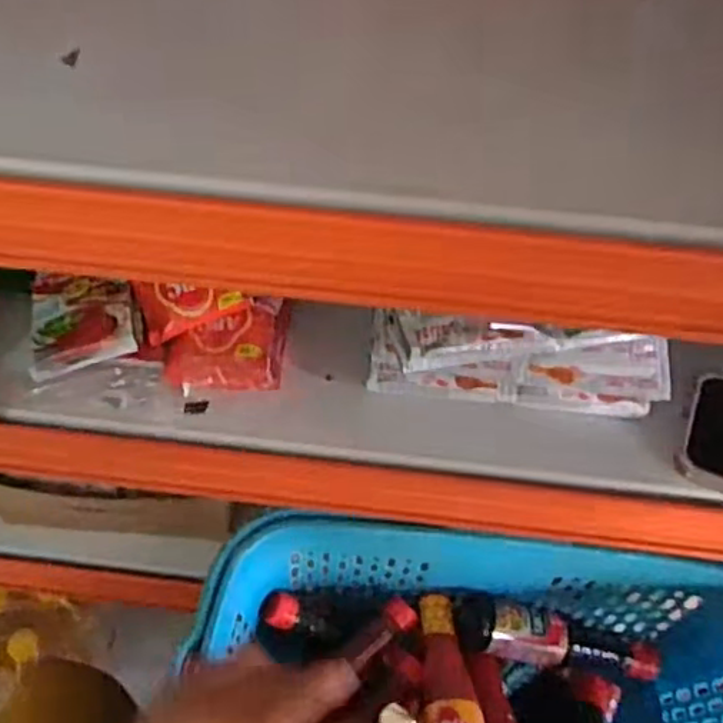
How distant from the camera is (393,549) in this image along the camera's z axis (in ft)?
1.836

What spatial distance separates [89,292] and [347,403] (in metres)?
0.169

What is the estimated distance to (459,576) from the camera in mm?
580

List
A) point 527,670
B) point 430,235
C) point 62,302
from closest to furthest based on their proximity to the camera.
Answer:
point 430,235
point 62,302
point 527,670

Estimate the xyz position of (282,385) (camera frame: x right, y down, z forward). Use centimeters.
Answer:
(-4.9, 1.6, 47.6)

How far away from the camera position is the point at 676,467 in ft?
1.591

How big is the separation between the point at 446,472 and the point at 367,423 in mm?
61

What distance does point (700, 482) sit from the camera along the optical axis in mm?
483

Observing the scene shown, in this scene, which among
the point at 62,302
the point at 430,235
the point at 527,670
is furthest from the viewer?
the point at 527,670

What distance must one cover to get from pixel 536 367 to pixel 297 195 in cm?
21.6

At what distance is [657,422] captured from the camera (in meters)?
0.494

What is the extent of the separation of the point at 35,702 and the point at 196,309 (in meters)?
0.347

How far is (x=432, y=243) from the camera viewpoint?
31.6cm

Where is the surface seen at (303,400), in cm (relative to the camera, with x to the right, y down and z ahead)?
(-3.6, 2.5, 47.7)

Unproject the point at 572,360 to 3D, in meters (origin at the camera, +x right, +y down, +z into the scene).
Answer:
(0.120, 0.001, 0.479)

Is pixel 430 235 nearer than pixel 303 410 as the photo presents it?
Yes

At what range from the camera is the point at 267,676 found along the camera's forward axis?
384 mm

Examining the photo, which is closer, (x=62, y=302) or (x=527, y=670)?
(x=62, y=302)

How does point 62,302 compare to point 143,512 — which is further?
point 143,512

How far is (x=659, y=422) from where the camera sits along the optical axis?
495 millimetres

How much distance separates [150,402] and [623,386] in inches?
10.75

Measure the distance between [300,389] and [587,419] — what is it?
0.173m

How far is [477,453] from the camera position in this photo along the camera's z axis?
504mm
